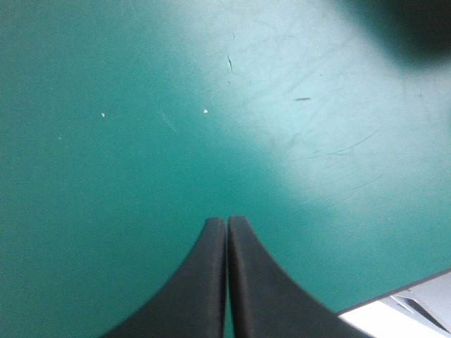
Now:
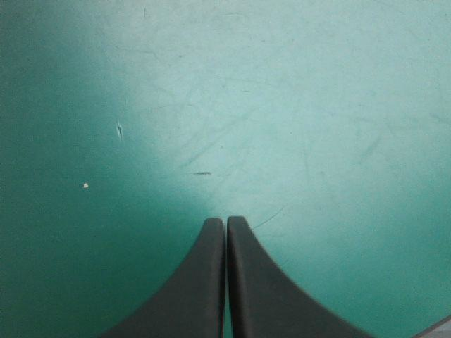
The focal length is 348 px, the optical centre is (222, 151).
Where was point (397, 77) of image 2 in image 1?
out of view
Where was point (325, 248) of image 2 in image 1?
[419, 165]
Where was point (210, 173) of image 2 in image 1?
[310, 99]
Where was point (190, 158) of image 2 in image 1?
[292, 85]
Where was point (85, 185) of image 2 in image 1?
[205, 111]
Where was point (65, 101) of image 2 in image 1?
[185, 40]
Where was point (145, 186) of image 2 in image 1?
[253, 111]
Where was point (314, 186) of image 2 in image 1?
[411, 108]
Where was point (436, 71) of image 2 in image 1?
out of view
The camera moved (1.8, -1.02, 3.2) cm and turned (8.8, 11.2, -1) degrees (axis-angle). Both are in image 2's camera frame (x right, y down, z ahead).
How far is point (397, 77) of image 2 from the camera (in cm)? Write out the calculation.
Same point in image 1: out of view, so can't triangulate
Depth by eye ≈ 21.4 cm
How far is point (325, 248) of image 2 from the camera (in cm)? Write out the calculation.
Same point in image 1: (419, 165)
Lens distortion: small
Without the rotation = (419, 165) rotated by (-8.8, -11.2, 1) degrees = (339, 219)
Disparity in y = 219 - 248 = -29 px
Pixels from centre = 219 - 151 = 68 px
Depth = (focal length · move down - pixels from centre · move ahead) / disparity = (348 · (-1.02) - 68 · 3.2) / (-29) = (-354.96 - 217.6) / (-29) = -572.56 / (-29) = 19.7 cm
